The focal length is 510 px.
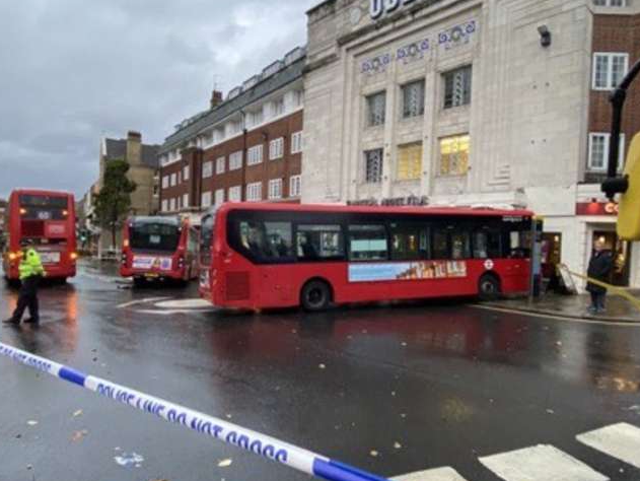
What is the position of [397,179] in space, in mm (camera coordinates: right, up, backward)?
(3986, 3185, -26821)

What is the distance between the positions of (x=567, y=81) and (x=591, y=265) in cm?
977

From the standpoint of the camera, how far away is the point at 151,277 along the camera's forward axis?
64.8 feet

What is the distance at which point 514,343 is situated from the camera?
977 cm

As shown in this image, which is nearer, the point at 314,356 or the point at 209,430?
the point at 209,430

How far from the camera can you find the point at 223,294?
12425mm

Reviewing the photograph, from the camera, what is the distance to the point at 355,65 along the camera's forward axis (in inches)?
1148

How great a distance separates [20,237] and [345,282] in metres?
12.4

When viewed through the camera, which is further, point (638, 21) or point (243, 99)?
point (243, 99)

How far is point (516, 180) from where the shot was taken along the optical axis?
21.6 m

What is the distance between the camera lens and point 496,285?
16.3m

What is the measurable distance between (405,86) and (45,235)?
18.5 meters

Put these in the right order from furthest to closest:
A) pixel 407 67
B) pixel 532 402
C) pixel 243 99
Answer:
pixel 243 99
pixel 407 67
pixel 532 402

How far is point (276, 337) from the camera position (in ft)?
32.6

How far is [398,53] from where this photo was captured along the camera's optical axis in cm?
2676

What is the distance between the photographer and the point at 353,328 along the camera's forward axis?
36.8 feet

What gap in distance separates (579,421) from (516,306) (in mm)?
10092

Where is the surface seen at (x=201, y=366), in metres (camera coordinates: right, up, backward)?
(-1.73, -1.84, -7.39)

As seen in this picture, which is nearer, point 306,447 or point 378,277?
point 306,447

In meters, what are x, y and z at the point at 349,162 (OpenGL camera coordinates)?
(1.65, 4.39, -29.11)

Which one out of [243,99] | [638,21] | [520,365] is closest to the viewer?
[520,365]

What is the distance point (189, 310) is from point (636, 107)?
711 inches

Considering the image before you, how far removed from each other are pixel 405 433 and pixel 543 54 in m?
20.2
